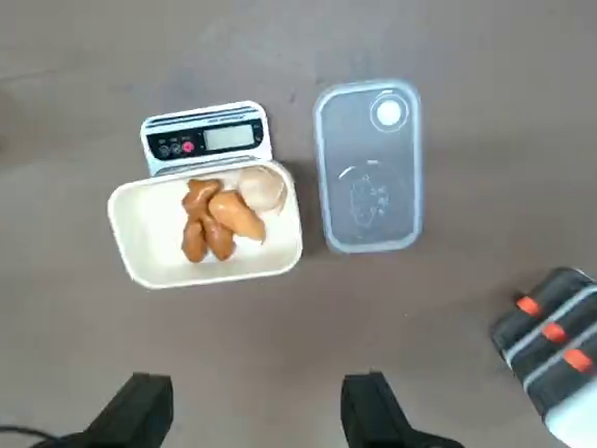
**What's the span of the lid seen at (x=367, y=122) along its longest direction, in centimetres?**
The maximum extent of the lid seen at (x=367, y=122) is roughly 19.3 centimeters.

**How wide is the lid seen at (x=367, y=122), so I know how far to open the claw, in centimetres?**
A gripper closing on the lid seen at (x=367, y=122) needs an opening of about 11.5 centimeters.

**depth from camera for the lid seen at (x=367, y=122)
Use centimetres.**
From the lens, the lid seen at (x=367, y=122) is about 44.1 centimeters away.

